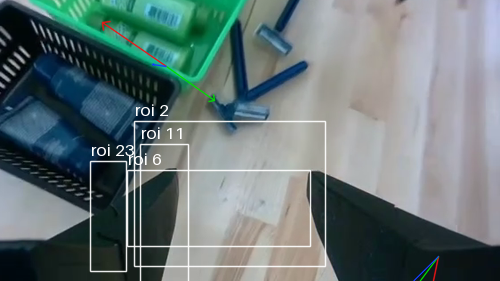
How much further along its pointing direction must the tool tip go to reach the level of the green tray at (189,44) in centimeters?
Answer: Still 18.8 centimeters.
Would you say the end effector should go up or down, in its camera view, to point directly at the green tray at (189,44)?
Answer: Move up in the image.
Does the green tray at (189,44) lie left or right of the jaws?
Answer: Hmm, left.
